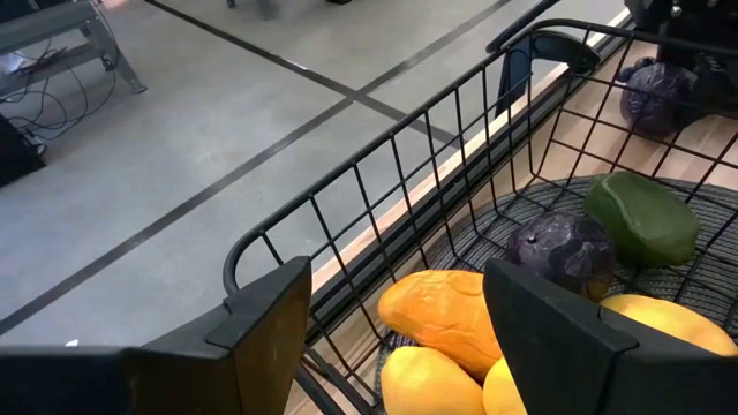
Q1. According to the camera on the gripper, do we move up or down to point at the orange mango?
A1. down

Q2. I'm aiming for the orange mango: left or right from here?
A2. right

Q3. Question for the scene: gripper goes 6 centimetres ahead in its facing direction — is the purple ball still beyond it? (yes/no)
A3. yes

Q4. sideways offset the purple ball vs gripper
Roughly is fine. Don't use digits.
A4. ten centimetres to the right

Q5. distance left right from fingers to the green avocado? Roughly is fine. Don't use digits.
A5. seventeen centimetres to the right

